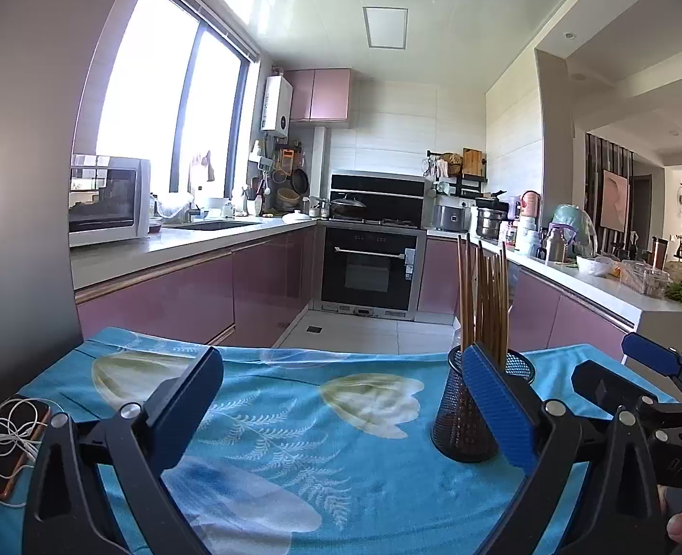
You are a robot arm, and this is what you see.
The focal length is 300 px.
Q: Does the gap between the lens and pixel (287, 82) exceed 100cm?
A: Yes.
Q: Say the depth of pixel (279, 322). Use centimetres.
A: Depth: 185.8cm.
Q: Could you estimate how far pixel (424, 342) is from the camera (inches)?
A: Roughly 84.6in.
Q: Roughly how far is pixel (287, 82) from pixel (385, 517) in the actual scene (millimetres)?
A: My estimate is 2961mm.
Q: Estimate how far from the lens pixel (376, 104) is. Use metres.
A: The camera is 2.670m from pixel (376, 104).
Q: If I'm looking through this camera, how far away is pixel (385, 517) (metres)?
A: Approximately 0.179m.
